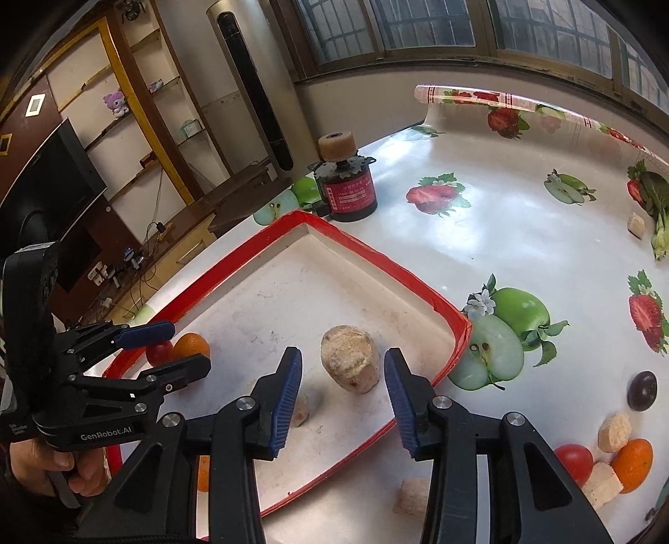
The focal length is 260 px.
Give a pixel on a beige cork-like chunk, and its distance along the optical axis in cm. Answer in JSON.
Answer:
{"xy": [350, 359], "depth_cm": 13.9}

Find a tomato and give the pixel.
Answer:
(575, 461)

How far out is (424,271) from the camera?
20.0 centimetres

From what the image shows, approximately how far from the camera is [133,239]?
146.6 centimetres

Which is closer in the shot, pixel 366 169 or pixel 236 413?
pixel 236 413

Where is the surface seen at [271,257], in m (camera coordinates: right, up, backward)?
(-0.073, 0.032, -0.260)

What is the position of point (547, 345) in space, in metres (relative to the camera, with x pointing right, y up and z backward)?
(0.140, -0.039, -0.131)

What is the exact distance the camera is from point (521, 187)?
0.775ft

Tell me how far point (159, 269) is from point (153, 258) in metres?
0.09

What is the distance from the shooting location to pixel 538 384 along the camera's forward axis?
11.8 centimetres

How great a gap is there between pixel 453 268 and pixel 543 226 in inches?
4.70

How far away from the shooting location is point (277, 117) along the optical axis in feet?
4.68

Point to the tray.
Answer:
(376, 251)

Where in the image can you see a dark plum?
(643,390)

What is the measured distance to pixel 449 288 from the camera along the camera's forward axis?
0.18m

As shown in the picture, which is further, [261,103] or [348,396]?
[261,103]

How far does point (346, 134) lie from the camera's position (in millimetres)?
208

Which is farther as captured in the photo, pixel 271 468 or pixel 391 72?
pixel 391 72

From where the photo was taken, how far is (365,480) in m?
0.12

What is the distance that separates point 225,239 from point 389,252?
0.19 m

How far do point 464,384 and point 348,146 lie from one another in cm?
21.4
